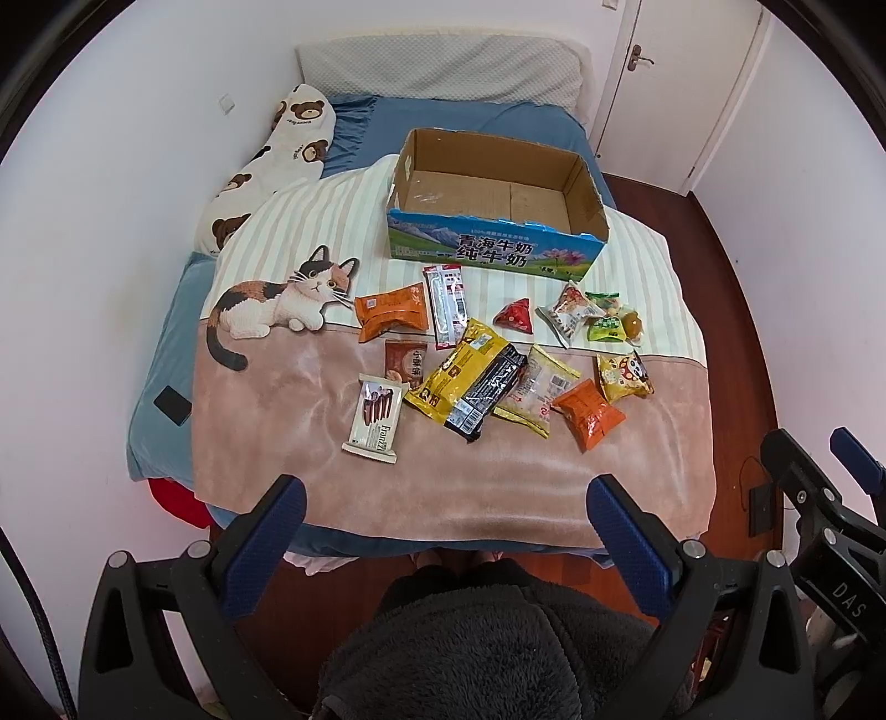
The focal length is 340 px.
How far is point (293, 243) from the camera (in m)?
0.575
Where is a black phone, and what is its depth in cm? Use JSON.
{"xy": [172, 406], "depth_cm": 73.9}
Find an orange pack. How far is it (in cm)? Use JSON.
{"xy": [392, 312], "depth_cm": 52.5}
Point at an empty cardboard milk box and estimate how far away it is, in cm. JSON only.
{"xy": [493, 194], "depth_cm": 61.9}
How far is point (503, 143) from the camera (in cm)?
54.9
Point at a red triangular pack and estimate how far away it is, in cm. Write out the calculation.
Position in the image: (516, 317)
Edges: (493, 319), (530, 315)
Apparent size = sqrt((530 - 493)**2 + (319 - 315)**2) = 37 px
True size ~ 5.9 cm
Depth = focal length * true size / apparent size = 340 * 5.9 / 37 = 54.2 cm
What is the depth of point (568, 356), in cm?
53.8
